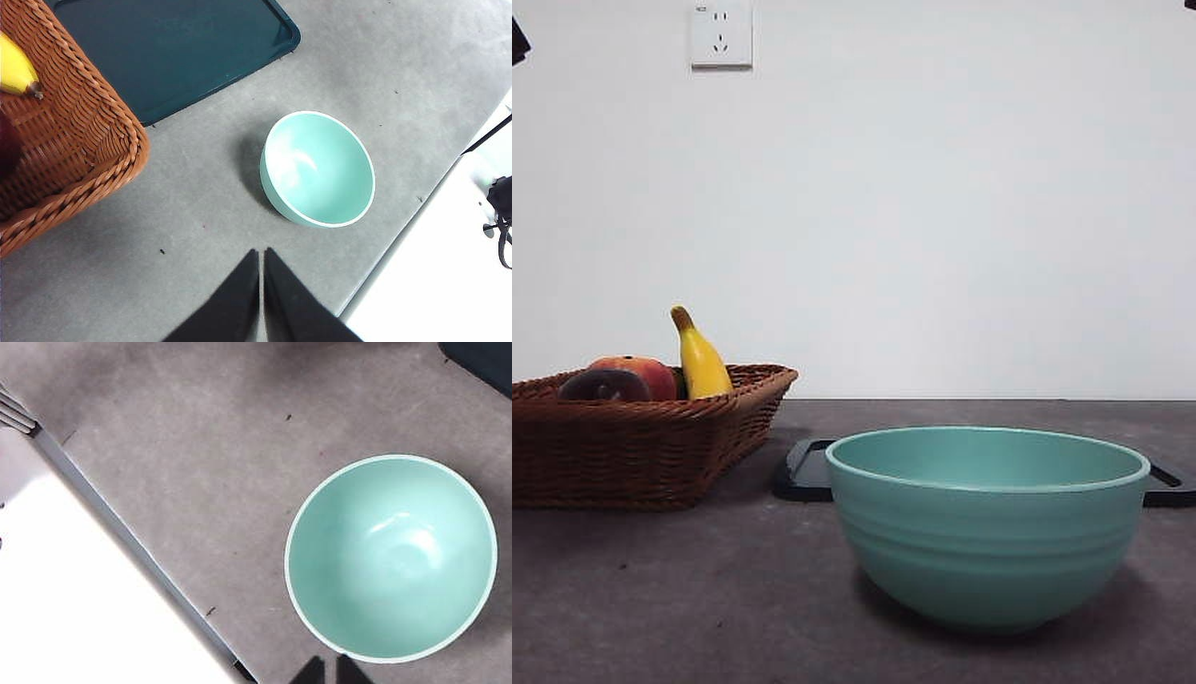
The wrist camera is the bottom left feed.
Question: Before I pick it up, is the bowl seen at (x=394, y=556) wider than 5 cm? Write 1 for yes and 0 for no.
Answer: 1

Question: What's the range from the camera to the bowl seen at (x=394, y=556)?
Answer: The bowl seen at (x=394, y=556) sits about 337 mm away.

